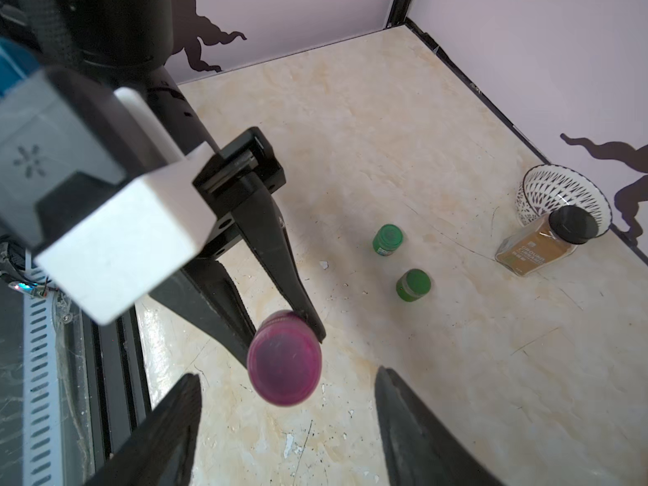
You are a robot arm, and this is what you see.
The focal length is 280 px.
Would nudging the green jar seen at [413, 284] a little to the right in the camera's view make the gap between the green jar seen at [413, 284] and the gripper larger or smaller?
larger
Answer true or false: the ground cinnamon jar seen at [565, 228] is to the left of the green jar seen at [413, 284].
false
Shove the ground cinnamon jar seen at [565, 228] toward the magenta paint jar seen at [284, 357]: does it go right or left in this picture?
left
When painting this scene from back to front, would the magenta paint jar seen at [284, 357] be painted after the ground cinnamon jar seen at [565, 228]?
yes
